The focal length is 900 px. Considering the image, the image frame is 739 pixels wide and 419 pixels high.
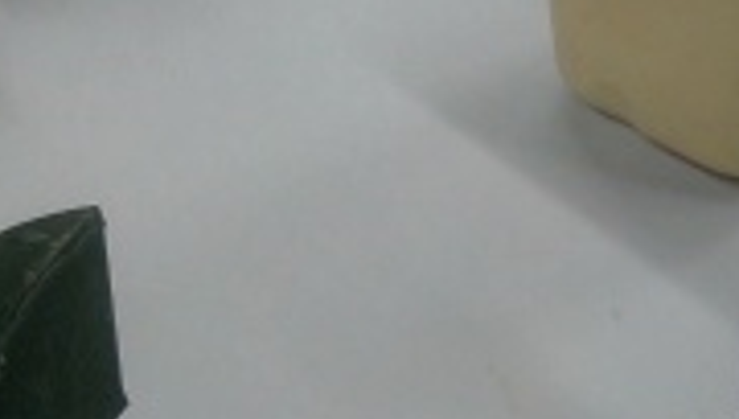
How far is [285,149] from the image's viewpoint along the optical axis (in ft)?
0.929

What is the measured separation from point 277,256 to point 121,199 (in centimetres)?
6.4

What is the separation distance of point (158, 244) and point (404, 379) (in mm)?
93

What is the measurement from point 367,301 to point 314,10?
14.3 cm

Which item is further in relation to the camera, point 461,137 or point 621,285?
point 461,137

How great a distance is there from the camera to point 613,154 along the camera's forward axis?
252mm

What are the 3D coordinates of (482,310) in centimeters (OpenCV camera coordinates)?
(2.8, 2.5, 22.3)

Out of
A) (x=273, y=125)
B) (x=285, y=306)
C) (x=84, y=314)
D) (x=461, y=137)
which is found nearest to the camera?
(x=84, y=314)

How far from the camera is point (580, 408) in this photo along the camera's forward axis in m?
0.198

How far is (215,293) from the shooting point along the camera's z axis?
0.807 feet

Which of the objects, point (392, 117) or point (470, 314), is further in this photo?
point (392, 117)

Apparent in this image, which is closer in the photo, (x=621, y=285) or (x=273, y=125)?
(x=621, y=285)

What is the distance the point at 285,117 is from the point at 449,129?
0.056 m

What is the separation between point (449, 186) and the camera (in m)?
0.256

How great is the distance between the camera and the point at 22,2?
38.6cm

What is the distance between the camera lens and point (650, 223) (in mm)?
232

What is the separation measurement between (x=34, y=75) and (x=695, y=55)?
24.4cm

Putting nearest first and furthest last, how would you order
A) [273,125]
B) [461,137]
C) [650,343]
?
[650,343] < [461,137] < [273,125]

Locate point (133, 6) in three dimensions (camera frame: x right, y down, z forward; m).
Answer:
(-0.095, -0.081, 0.366)

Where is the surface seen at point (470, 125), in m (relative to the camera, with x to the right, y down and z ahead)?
(0.030, -0.025, 0.273)

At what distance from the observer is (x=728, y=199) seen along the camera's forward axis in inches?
9.14

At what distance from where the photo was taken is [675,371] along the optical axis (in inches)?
7.83

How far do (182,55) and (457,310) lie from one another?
6.46 inches
